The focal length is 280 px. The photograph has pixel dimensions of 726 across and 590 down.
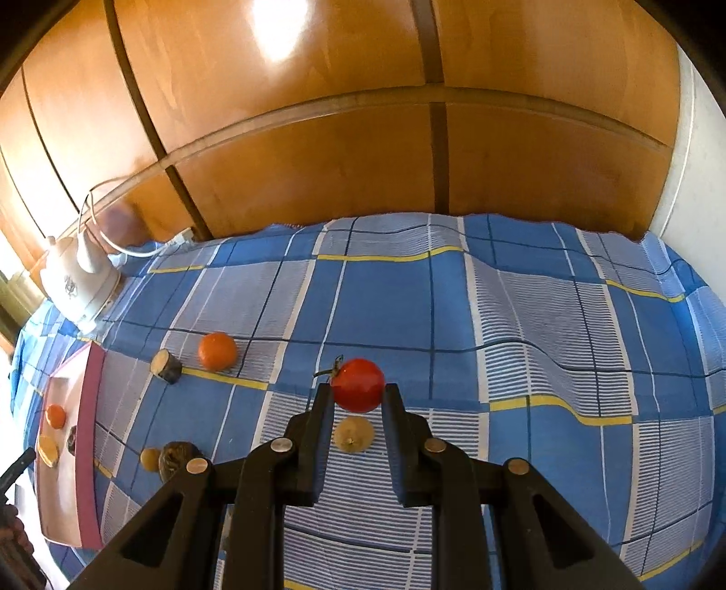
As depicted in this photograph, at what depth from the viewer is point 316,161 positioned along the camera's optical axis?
0.991 feet

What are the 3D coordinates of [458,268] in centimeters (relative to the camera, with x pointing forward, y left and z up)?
(24.3, -9.4, 4.4)

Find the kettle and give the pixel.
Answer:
(81, 282)

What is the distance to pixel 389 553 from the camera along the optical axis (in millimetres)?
131

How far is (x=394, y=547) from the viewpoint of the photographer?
13.3 centimetres

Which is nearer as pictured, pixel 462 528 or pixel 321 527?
pixel 462 528

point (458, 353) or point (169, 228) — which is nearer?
point (458, 353)

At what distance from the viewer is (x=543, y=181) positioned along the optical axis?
0.262 m

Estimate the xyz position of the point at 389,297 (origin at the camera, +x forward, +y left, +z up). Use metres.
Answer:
(0.258, -0.030, 0.018)

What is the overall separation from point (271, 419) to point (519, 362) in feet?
0.631

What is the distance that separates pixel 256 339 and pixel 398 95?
0.967 feet

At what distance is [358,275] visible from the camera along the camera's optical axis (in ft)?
0.926

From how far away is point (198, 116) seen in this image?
0.810ft

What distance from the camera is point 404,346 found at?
225mm

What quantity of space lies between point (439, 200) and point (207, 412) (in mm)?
354

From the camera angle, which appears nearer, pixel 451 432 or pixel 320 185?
pixel 451 432

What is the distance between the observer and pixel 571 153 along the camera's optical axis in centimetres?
21.9
